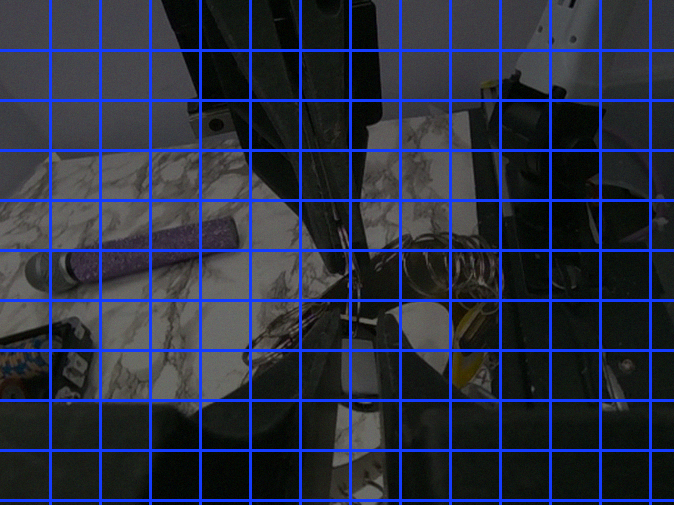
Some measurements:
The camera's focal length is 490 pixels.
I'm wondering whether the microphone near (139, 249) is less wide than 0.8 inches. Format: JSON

{"estimate": false}

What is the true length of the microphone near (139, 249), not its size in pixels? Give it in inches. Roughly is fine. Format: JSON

{"estimate_in": 9}

